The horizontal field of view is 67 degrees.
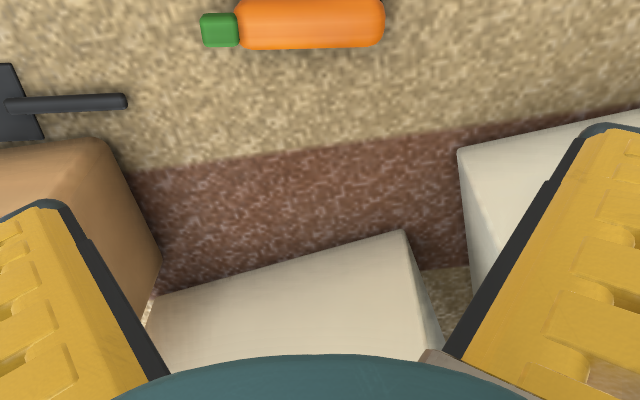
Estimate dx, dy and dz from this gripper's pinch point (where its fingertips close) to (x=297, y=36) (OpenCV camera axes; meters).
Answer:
(-0.011, -0.083, 0.117)

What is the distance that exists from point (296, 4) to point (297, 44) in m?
0.02

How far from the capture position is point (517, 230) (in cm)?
8.3

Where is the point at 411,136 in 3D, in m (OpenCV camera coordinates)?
(0.055, -0.038, 0.293)

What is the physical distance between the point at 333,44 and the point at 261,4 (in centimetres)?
3.9

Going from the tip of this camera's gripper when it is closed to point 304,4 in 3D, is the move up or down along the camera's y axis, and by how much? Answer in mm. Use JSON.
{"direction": "up", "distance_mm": 96}

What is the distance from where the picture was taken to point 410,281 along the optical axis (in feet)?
0.97

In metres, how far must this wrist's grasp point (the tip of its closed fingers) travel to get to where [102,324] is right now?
0.06

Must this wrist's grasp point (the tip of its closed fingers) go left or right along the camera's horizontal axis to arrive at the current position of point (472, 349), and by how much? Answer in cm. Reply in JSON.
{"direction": "right", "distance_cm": 2.1}

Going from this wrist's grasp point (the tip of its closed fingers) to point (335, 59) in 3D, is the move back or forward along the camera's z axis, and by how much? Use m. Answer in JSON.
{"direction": "forward", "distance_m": 0.146}

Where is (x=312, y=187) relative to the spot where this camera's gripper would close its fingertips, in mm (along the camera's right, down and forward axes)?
(-5, -12, 198)

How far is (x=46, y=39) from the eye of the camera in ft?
0.85

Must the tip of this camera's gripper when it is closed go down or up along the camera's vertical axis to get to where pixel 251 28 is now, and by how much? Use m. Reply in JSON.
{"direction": "up", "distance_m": 0.086}

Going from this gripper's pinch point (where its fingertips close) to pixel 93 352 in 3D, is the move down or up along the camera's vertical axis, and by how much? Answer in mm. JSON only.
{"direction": "down", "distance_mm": 19}

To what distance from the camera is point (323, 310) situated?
0.30 metres

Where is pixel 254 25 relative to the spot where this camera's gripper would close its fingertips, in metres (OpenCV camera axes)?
(-0.031, -0.087, 0.114)

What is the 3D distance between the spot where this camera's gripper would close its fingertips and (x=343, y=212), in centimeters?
21.1

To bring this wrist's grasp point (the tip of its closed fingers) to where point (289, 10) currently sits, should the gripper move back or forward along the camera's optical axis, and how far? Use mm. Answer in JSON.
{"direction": "forward", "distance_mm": 111}

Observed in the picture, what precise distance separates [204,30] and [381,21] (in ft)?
0.28

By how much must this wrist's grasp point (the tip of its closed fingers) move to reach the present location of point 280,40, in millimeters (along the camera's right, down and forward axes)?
(-19, -81, 118)
